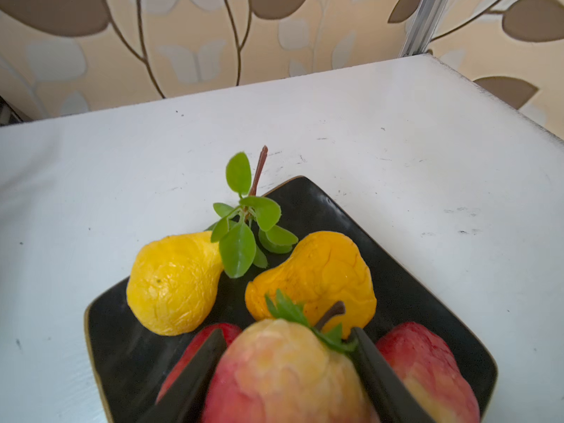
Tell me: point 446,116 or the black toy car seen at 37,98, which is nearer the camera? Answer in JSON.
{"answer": null}
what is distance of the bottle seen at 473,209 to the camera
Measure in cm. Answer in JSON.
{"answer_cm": null}
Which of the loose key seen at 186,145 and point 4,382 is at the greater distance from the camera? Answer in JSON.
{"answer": null}
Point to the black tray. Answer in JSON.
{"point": [310, 204]}
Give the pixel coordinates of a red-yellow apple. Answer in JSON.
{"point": [281, 377]}
